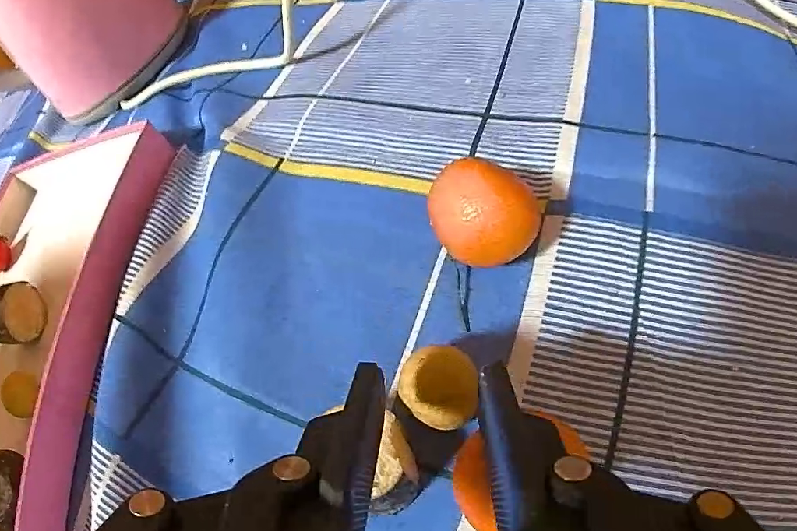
Query: Across the image, toward the orange at [485, 216], which way does the blue plaid cloth at [784, 290] need to go? Left or right? Format: JSON
Result: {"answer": "left"}
Query: Is the orange at [485, 216] narrower than a width of 3 in? Format: JSON
Result: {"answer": true}
